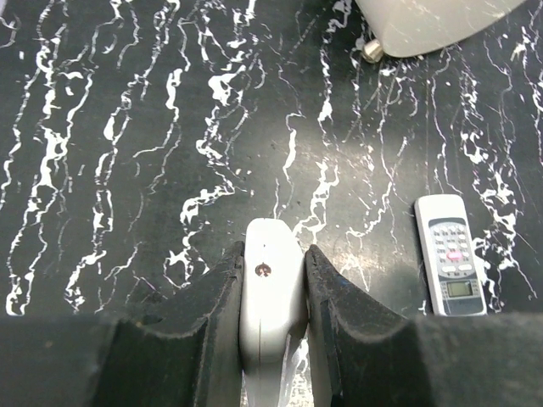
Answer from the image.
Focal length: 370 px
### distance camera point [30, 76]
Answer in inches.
16.0

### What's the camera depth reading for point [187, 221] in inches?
15.0

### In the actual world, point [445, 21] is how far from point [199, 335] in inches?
17.6

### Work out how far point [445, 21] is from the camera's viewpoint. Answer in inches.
15.5

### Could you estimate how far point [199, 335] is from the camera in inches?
2.4

